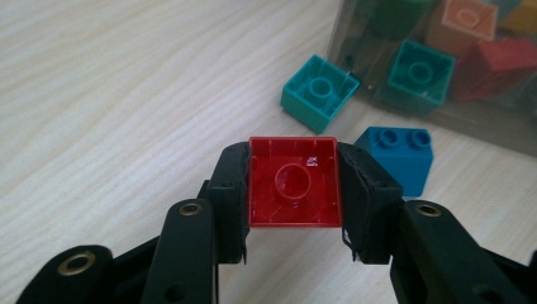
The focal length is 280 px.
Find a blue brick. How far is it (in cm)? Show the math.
Pixel: (319, 88)
Endpoints: (296, 117), (336, 68)
Span in pixels = √((336 - 296)² + (117 - 68)²) = 63 px
Real span ≈ 3.6 cm
Distance = focal length · real span / span in pixels = 280 · 3.6 / 63 = 16.0 cm
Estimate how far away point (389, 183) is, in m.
0.077
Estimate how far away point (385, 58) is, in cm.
14.6
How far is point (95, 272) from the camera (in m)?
0.054
